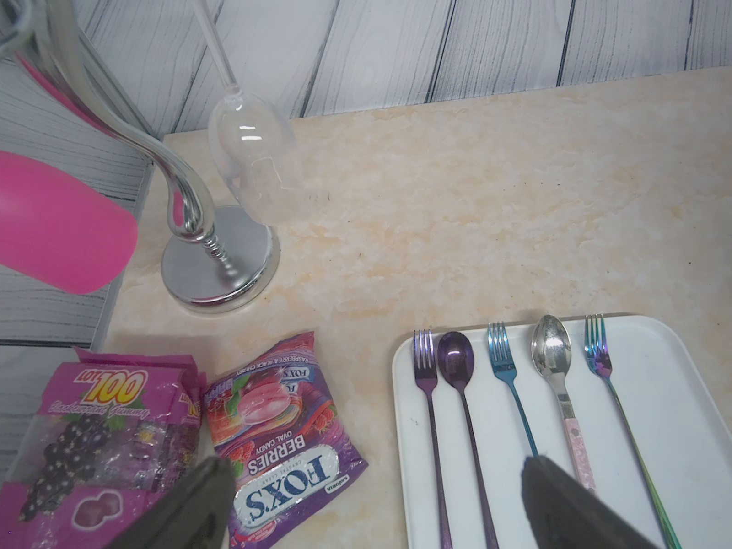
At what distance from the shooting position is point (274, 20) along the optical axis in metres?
0.48

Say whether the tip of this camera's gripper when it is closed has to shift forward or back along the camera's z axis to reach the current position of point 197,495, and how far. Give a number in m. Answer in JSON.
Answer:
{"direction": "back", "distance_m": 0.020}

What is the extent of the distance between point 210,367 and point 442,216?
0.34 metres

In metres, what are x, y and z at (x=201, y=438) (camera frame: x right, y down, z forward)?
(-0.167, 0.156, 0.303)

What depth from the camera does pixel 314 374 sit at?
0.30m

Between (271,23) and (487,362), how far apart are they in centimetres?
53.9

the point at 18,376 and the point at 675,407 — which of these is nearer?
the point at 675,407

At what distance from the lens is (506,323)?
0.35 meters

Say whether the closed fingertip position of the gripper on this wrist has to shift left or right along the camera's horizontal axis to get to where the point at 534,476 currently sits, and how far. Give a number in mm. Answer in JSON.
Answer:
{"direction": "right", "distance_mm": 46}

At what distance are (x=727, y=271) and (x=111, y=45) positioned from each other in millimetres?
880

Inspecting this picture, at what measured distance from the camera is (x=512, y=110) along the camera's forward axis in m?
0.52

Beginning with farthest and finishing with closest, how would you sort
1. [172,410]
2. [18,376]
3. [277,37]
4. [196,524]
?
[277,37] > [18,376] > [172,410] > [196,524]

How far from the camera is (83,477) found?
0.24 metres

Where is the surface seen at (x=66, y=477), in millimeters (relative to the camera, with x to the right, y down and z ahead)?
(-244, 154, 241)

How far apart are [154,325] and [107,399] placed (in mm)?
117

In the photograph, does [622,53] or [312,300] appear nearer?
[312,300]

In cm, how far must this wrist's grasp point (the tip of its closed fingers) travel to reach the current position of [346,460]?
20.4

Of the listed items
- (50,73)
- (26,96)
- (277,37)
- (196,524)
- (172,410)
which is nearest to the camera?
(196,524)

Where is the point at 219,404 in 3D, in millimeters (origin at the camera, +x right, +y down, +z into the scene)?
(-145, 121, 298)

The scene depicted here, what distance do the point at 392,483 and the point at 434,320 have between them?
0.529 feet

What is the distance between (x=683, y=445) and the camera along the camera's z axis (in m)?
0.28

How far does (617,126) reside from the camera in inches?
19.40

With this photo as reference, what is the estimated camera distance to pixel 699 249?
14.96 inches

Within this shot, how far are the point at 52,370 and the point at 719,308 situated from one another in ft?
2.52

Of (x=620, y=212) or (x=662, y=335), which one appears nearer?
(x=662, y=335)

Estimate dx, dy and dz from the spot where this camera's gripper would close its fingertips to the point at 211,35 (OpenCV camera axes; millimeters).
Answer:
(-90, -184, 92)

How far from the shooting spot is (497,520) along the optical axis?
259 mm
